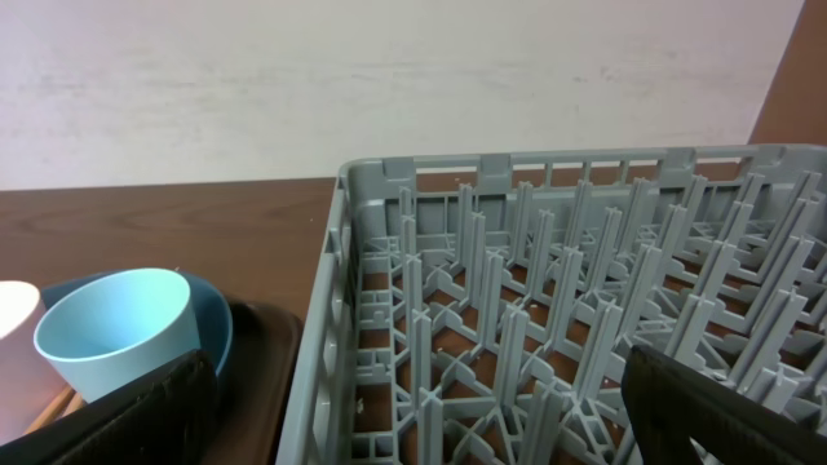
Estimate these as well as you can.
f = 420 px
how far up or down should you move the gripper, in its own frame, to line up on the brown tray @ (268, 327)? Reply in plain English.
In the tool frame, the vertical correction needed to align with the brown tray @ (268, 327) is 14.5 cm down.
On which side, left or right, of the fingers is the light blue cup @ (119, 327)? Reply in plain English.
The light blue cup @ (119, 327) lies to the gripper's left.
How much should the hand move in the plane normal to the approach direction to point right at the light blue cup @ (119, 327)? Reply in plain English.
The sideways and vertical offset from the gripper's axis to the light blue cup @ (119, 327) is 18.9 cm left and 9.8 cm down.
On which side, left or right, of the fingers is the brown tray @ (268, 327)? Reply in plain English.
The brown tray @ (268, 327) lies to the gripper's left.
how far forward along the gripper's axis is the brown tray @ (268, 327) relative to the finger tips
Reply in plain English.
The remaining forward travel before the fingers are even with the brown tray @ (268, 327) is 20.8 cm.
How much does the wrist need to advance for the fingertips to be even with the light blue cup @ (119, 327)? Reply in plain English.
The gripper's remaining advance to be level with the light blue cup @ (119, 327) is 14.5 cm.
